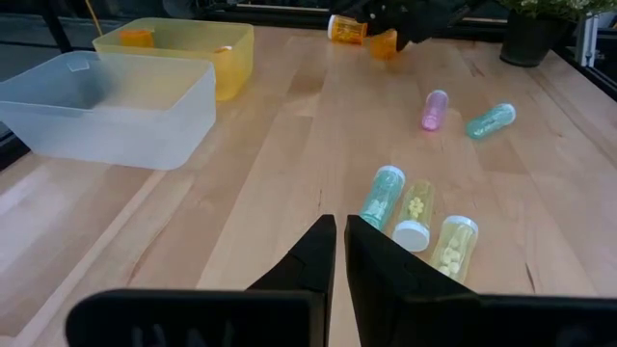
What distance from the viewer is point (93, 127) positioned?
292 mm

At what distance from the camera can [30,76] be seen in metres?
0.328

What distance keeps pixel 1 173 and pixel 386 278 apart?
0.407 meters

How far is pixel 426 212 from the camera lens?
267 mm

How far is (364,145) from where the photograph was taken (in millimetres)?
364

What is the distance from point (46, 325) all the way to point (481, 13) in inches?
35.34

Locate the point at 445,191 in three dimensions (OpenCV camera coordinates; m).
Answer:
(0.133, 0.015, 0.307)

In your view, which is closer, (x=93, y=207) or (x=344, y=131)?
(x=93, y=207)

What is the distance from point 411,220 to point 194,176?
0.211 metres

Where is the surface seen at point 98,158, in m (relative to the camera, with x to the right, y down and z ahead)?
(-0.221, -0.018, 0.321)

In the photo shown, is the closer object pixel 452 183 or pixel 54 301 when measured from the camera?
pixel 54 301

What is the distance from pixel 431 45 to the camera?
647mm

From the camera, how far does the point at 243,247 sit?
0.251 m

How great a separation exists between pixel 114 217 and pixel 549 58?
2.540 feet

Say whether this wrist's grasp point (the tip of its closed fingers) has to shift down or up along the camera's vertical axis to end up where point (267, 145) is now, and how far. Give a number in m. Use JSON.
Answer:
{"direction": "up", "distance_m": 0.055}

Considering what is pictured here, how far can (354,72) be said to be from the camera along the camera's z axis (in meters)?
0.524

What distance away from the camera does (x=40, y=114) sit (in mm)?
287

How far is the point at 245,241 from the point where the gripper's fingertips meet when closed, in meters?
0.163

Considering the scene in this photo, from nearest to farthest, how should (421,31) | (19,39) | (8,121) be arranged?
(8,121)
(421,31)
(19,39)

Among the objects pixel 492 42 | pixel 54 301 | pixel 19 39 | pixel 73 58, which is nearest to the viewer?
pixel 54 301

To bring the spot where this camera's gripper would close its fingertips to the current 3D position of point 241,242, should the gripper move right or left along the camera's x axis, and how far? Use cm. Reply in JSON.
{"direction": "left", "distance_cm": 6.7}

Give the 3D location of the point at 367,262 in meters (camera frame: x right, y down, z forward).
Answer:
(0.014, 0.021, 0.075)

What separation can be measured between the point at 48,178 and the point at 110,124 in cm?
9.0

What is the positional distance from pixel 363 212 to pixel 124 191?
8.84 inches

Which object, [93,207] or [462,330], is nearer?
[462,330]

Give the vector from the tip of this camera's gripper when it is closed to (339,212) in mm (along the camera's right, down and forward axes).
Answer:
(16, 14, 173)

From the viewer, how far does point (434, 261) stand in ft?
0.775
